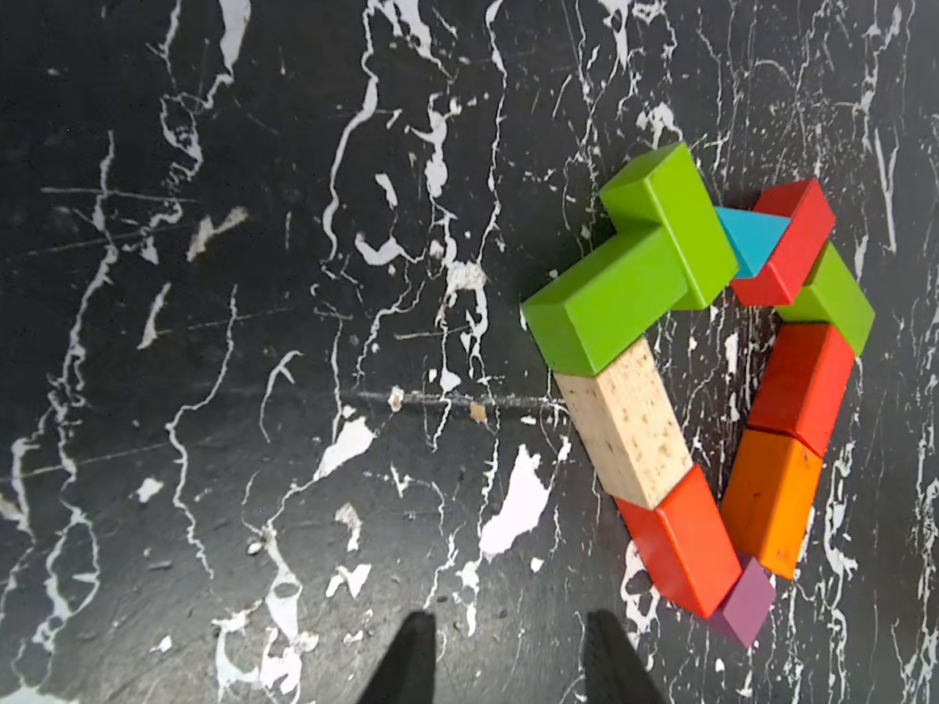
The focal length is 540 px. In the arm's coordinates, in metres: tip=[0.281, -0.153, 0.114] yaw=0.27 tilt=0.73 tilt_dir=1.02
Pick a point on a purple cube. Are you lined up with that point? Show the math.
Purple cube: at (744, 604)
Spot straight below the gripper: (346, 501)
Gap right in the image ≈ 0.169 m
Gap up in the image ≈ -0.062 m
Image right, in the arm's axes = (cos(yaw), sin(yaw)) = (cos(0.27), sin(0.27)) = (0.964, 0.267)
Image up, in the arm's axes = (-sin(yaw), cos(yaw)) = (-0.267, 0.964)
Move = gap right * image right + gap up * image up = 0.169 * (0.964, 0.267) + (-0.062) * (-0.267, 0.964) = (0.179, -0.015) m
Goal = tip + move = (0.281, -0.153) + (0.179, -0.015) = (0.460, -0.168) m
Distance to move = sqrt(0.179^2 + (-0.015)^2) = 0.180 m
Lined up (within 0.02 m)? 0.180 >= 0.02, so no
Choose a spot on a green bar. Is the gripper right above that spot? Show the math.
Green bar: at (667, 221)
Spot straight below the gripper: (346, 501)
Gap right in the image ≈ 0.118 m
Gap up in the image ≈ 0.093 m
Image right, in the arm's axes = (cos(yaw), sin(yaw)) = (cos(0.27), sin(0.27)) = (0.964, 0.267)
Image up, in the arm's axes = (-sin(yaw), cos(yaw)) = (-0.267, 0.964)
Move = gap right * image right + gap up * image up = 0.118 * (0.964, 0.267) + 0.093 * (-0.267, 0.964) = (0.089, 0.121) m
Goal = tip + move = (0.281, -0.153) + (0.089, 0.121) = (0.370, -0.032) m
Distance to move = sqrt(0.089^2 + 0.121^2) = 0.150 m
Lined up (within 0.02 m)? 0.150 >= 0.02, so no
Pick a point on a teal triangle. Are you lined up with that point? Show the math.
Teal triangle: at (752, 240)
Spot straight below the gripper: (346, 501)
Gap right in the image ≈ 0.171 m
Gap up in the image ≈ 0.091 m
Image right, in the arm's axes = (cos(yaw), sin(yaw)) = (cos(0.27), sin(0.27)) = (0.964, 0.267)
Image up, in the arm's axes = (-sin(yaw), cos(yaw)) = (-0.267, 0.964)
Move = gap right * image right + gap up * image up = 0.171 * (0.964, 0.267) + 0.091 * (-0.267, 0.964) = (0.141, 0.133) m
Goal = tip + move = (0.281, -0.153) + (0.141, 0.133) = (0.422, -0.020) m
Distance to move = sqrt(0.141^2 + 0.133^2) = 0.194 m
Lined up (within 0.02 m)? 0.194 >= 0.02, so no
